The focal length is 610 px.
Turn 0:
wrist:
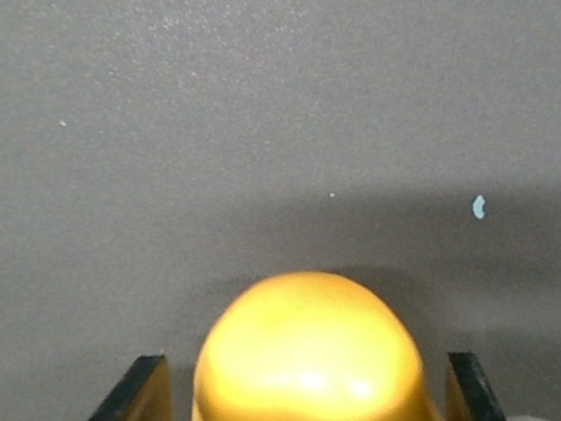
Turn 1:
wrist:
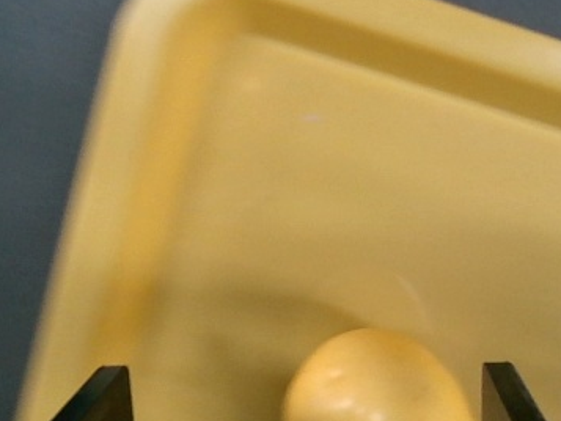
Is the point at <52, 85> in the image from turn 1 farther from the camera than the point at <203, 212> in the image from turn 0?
Yes.
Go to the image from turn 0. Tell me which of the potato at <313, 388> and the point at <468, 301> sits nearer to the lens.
The potato at <313, 388>.
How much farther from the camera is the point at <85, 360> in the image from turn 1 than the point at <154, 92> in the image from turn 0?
0.027 meters.
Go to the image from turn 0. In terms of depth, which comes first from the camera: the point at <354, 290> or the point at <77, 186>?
The point at <354, 290>.
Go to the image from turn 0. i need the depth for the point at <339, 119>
0.173 meters.
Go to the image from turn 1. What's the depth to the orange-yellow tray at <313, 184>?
0.210 meters.
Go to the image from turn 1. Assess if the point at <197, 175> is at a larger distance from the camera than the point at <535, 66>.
Yes.
